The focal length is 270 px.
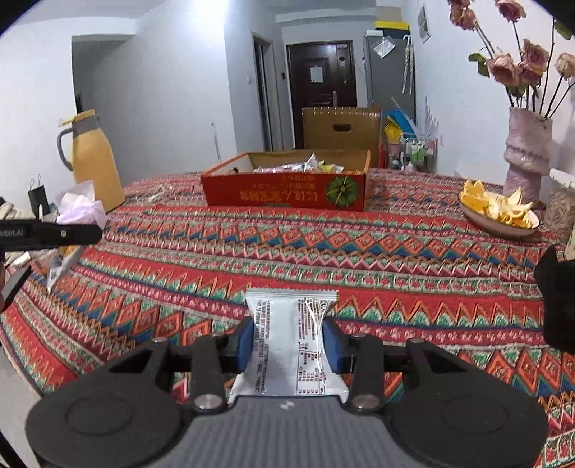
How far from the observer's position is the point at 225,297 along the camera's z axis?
0.293 meters

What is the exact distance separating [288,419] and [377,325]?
0.676ft

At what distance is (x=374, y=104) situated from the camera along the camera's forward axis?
2.527m

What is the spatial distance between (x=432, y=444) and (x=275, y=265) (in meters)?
0.306

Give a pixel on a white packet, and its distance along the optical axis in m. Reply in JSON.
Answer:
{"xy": [288, 346], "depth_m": 0.130}

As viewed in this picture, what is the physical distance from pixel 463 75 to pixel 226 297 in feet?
5.227

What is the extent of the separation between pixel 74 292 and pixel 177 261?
18.8cm

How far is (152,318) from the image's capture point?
27.0cm

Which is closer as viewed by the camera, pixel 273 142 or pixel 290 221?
pixel 290 221

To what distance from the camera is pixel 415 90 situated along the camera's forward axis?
2.268 meters

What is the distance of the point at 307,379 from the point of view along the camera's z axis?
4.66 inches

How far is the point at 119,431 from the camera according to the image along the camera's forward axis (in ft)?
0.126

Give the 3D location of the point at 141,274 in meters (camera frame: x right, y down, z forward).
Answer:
(-0.213, 0.021, 0.345)

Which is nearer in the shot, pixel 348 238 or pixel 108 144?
pixel 348 238

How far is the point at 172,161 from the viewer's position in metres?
3.068

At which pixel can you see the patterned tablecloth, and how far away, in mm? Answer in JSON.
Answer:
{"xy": [323, 244], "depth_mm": 370}

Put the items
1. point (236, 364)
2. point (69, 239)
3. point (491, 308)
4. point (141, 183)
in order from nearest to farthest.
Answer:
point (236, 364) → point (69, 239) → point (491, 308) → point (141, 183)

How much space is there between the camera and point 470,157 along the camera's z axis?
1.062 m

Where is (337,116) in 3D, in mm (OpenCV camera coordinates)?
(240, -706, 1172)
